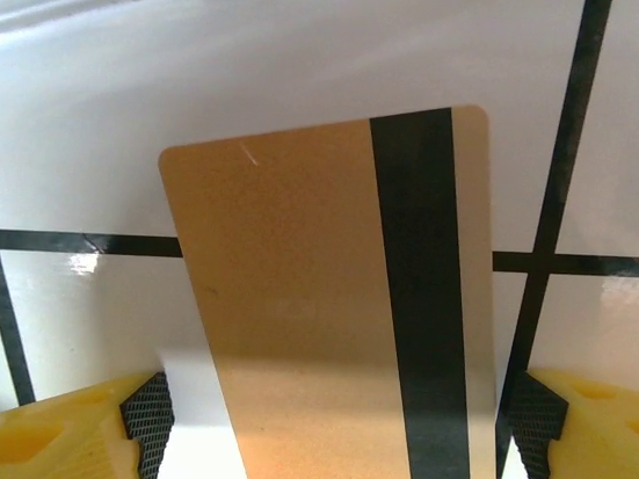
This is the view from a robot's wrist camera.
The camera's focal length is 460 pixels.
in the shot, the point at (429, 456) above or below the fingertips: Below.
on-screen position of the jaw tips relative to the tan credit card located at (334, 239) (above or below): Below.
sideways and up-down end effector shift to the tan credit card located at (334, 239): 1 millimetre left; 35 millimetres up.
